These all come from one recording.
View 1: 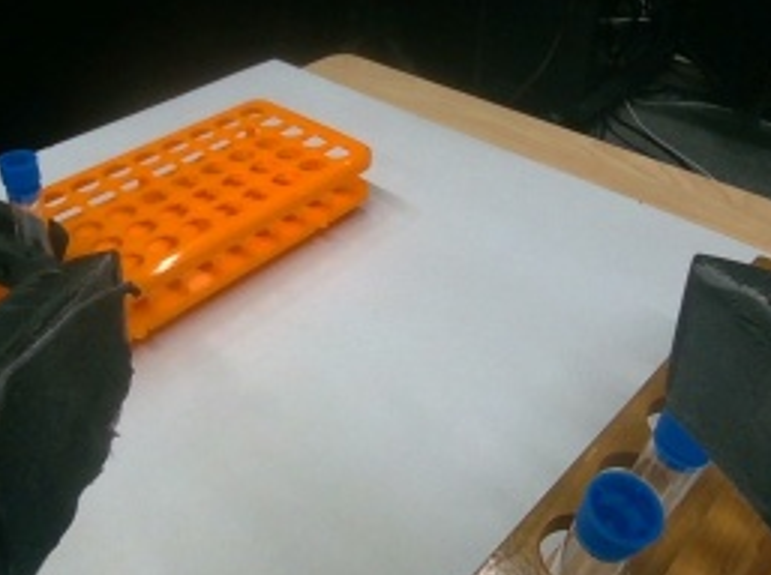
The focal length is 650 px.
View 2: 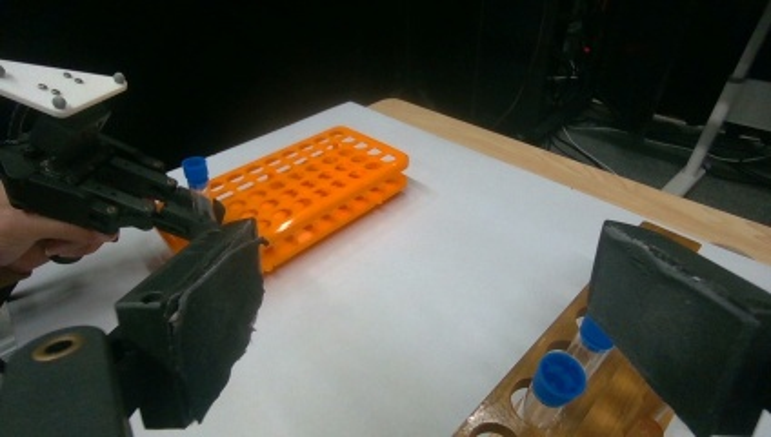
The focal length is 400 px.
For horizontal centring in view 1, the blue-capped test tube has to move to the right.
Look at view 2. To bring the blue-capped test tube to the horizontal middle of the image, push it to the right.
